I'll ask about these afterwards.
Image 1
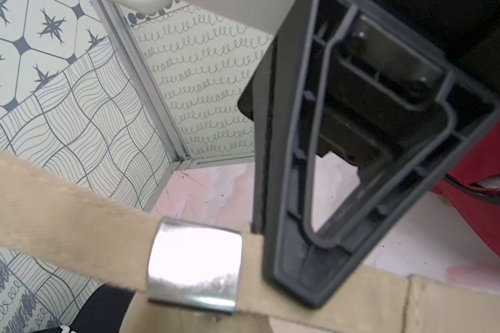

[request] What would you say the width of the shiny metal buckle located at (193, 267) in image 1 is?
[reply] Around 2.1 cm
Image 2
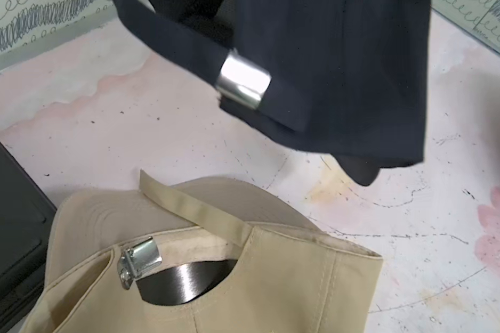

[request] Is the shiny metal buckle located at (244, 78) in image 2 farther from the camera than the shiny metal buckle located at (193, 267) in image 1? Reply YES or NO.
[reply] YES
